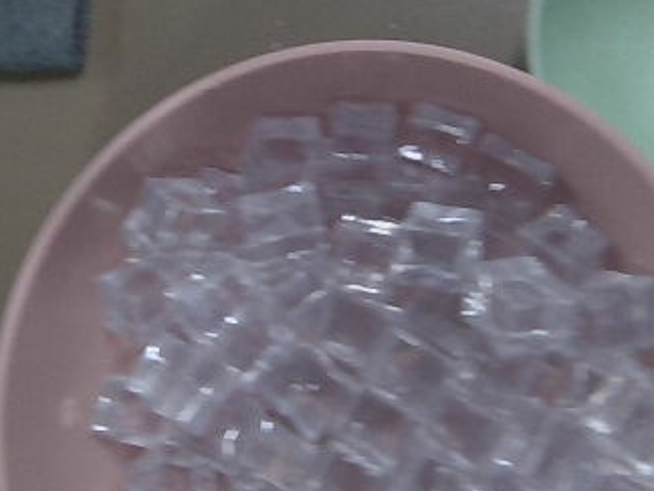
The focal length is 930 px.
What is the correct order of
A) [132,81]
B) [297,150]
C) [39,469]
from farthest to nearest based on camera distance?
[132,81] > [297,150] > [39,469]

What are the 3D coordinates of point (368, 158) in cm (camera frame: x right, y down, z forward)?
(1.3, -2.7, 29.4)

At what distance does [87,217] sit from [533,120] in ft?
0.444

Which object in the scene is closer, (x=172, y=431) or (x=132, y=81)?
(x=172, y=431)

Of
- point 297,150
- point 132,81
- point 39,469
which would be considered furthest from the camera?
point 132,81

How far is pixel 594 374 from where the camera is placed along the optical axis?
274mm

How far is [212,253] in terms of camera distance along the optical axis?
296 millimetres

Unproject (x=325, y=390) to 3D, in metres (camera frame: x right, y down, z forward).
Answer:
(-0.001, 0.045, 0.294)

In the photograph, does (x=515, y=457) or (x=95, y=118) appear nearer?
(x=515, y=457)

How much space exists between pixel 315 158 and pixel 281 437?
0.287 feet

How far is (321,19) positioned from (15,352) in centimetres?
17.2

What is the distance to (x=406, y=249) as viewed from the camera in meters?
0.292

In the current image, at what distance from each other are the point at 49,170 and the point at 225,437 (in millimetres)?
138

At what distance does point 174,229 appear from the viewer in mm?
295

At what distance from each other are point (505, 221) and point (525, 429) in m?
0.061

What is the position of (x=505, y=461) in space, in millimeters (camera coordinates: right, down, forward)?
(51, 62, 279)

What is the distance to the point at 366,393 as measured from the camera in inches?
11.48

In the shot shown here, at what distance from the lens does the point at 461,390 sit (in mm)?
284

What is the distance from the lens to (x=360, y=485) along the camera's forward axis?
29.0cm

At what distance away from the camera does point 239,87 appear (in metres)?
0.280

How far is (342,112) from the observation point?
0.291 m

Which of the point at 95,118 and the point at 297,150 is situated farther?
the point at 95,118

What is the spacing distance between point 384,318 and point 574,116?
8.6cm
